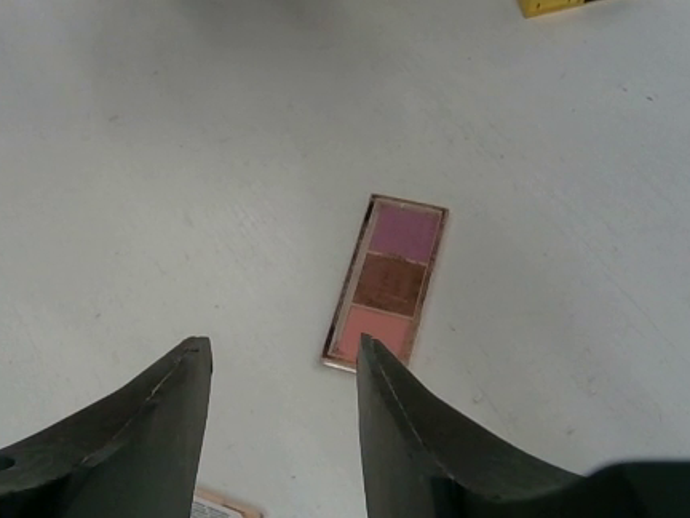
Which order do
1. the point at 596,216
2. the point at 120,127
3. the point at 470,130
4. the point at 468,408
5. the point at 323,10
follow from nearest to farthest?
the point at 468,408
the point at 596,216
the point at 470,130
the point at 120,127
the point at 323,10

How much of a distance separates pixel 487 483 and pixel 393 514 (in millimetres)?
25

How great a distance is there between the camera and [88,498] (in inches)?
2.62

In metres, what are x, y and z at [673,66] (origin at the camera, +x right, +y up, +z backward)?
(0.203, 0.119, -0.401)

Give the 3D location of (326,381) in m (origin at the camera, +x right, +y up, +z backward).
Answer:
(-0.010, -0.065, -0.331)

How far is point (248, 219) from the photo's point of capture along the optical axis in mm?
378

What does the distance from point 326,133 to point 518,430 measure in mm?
211

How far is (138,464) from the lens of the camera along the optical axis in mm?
86

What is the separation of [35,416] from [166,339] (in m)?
0.084

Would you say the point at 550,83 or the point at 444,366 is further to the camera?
the point at 550,83

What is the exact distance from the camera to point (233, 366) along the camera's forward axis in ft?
1.112

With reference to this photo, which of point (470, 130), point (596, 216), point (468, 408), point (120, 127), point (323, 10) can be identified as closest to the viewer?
point (468, 408)

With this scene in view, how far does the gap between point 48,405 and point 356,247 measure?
0.195 meters

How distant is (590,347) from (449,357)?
0.072 meters

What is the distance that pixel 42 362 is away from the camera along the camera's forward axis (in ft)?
1.144

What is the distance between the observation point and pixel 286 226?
14.74 inches

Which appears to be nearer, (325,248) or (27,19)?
(325,248)

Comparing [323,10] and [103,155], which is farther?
[323,10]

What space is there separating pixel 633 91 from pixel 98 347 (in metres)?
0.356

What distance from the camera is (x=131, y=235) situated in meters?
0.381

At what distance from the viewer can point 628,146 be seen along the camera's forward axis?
37.9 centimetres

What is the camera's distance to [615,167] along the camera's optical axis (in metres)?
0.374

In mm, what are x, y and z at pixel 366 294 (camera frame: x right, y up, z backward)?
(11, -20, -346)
